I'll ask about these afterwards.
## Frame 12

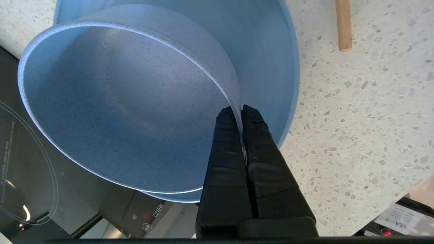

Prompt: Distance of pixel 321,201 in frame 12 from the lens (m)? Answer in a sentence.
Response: Pixel 321,201 in frame 12 sits about 0.173 m away.

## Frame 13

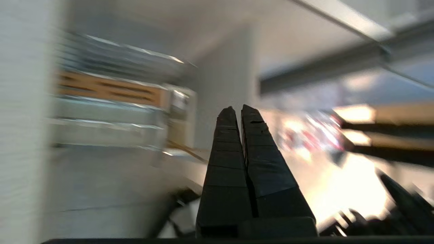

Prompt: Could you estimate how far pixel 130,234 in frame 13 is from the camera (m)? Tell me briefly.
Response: Somewhere near 1.012 m.

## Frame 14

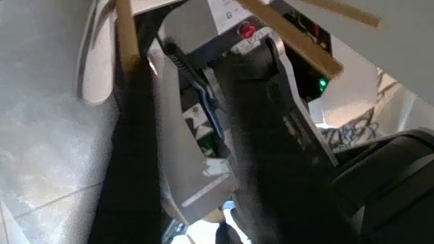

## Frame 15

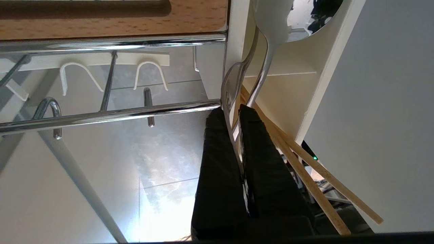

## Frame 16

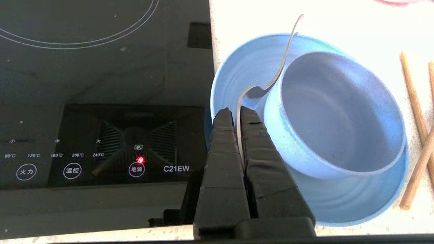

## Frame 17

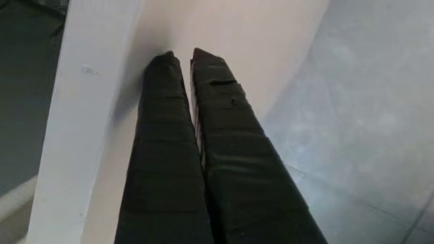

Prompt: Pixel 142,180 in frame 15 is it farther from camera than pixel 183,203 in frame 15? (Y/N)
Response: N

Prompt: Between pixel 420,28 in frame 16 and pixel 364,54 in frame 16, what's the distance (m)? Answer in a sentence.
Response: They're about 0.118 m apart.

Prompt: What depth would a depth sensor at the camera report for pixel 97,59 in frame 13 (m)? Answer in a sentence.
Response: It's roughly 0.771 m from the lens.

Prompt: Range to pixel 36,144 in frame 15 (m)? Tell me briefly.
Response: 0.315 m from the camera.

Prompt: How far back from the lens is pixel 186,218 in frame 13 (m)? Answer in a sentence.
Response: It's 0.893 m away.

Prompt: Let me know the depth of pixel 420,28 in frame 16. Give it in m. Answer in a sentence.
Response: Its depth is about 0.317 m.

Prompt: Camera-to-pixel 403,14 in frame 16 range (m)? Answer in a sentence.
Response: It's about 0.328 m away.

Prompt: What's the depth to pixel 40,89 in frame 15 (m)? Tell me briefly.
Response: Maybe 0.349 m.

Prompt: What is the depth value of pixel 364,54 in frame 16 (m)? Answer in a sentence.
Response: That's 0.285 m.

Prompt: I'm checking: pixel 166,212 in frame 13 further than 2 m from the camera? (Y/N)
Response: N

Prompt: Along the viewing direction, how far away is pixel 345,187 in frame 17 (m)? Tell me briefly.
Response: 0.938 m, roughly.

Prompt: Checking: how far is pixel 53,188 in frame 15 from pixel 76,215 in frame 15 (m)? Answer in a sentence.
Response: The distance is about 0.086 m.

